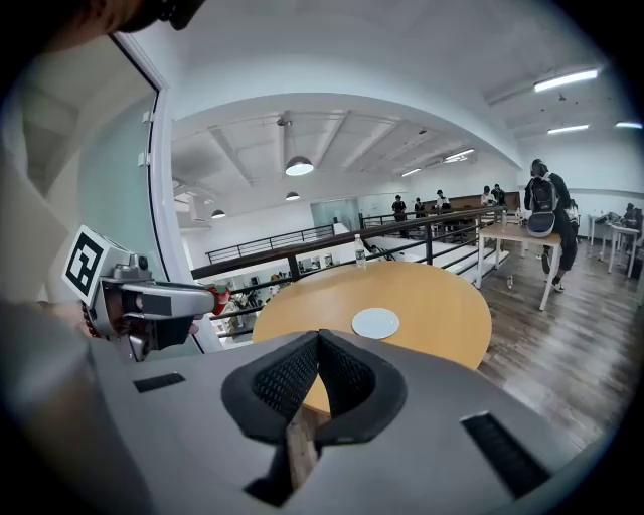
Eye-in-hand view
Depth to the spot at column 220, row 221, please. Report lengths in m. Answer: 5.27 m.
How far is the spot at column 319, row 150 beyond the spot at column 285, row 326 as seen from the camera, in m? Answer: 4.01 m.
Give me the depth of the spot at column 270, row 140. Report lengths in m. Answer: 3.34 m.
For this image, is the spot at column 355, row 223 less than 10 m away from the camera? True or false? Answer: True.
Camera-to-spot at column 227, row 276 range, in m? Answer: 5.37 m.
